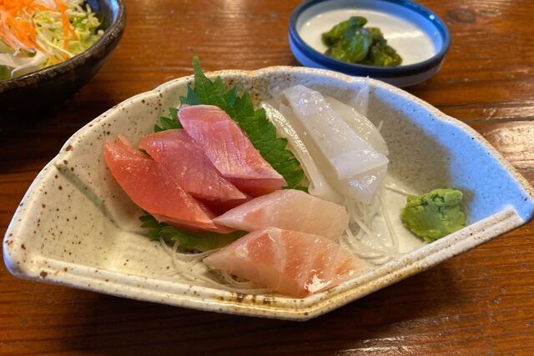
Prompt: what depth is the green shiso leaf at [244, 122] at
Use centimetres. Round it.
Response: approximately 26 centimetres

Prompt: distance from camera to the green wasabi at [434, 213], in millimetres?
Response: approximately 257 millimetres

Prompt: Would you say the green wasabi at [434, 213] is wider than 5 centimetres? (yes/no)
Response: no

